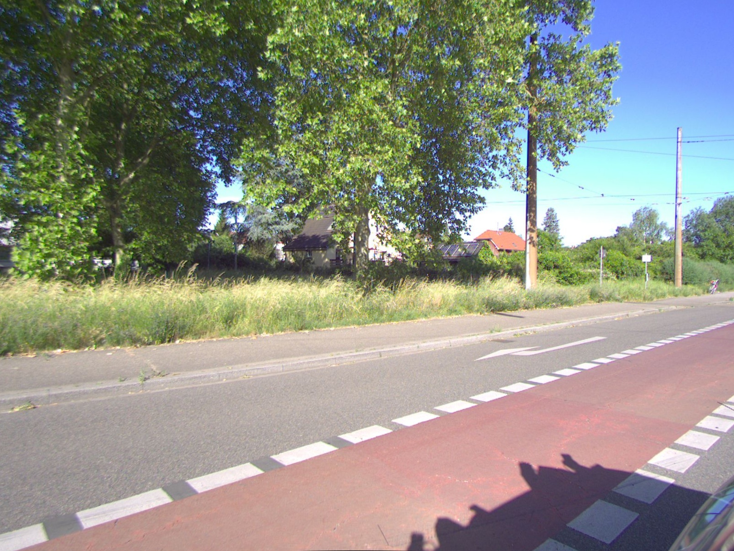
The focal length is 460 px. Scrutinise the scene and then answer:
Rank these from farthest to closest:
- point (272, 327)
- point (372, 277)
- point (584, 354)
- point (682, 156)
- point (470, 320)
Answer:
1. point (682, 156)
2. point (372, 277)
3. point (470, 320)
4. point (272, 327)
5. point (584, 354)

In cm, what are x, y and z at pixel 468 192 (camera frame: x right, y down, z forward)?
(365, -289, 1639)

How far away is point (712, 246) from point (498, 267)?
104ft

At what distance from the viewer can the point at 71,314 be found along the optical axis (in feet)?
26.2

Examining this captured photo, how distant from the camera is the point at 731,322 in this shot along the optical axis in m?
13.9

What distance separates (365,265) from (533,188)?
8.25 metres

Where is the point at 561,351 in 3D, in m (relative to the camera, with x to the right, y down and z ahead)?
(3.69, 1.38, 8.70)

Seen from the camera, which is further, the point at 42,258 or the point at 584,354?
the point at 42,258

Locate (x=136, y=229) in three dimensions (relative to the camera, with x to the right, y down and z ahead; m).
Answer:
(-9.01, -1.74, 17.65)

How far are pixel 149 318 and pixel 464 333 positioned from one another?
6534 mm

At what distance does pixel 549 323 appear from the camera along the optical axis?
12.5m

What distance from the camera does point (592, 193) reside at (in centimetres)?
2423

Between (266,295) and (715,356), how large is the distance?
29.3ft

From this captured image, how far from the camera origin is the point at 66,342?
24.3 feet

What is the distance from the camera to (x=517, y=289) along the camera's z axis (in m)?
18.5

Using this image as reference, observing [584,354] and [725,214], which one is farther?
[725,214]

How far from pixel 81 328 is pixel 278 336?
11.1 ft

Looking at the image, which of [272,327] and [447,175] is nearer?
[272,327]

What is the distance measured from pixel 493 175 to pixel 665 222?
66.1 m

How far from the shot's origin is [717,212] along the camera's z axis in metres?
52.3

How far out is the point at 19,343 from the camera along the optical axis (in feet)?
23.4

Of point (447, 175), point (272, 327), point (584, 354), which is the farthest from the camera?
point (447, 175)

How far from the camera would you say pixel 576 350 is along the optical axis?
888cm
